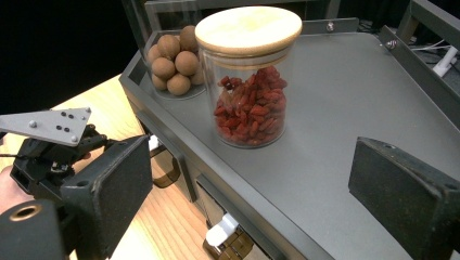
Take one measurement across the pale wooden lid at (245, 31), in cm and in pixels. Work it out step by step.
Real size ~ 6.3 cm
Endpoints: (195, 31), (299, 31)
Size in the image = 299 - 195 = 104 px
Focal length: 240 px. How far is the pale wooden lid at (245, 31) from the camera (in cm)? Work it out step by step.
Distance from the camera = focal length * real size / size in the image = 240 * 6.3 / 104 = 14.5 cm
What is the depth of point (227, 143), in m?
0.192
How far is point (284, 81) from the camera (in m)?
0.158
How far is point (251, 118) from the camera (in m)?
0.168
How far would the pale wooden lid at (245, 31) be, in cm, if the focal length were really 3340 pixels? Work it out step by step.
Distance from the camera = focal length * real size / size in the image = 3340 * 6.3 / 104 = 202.3 cm
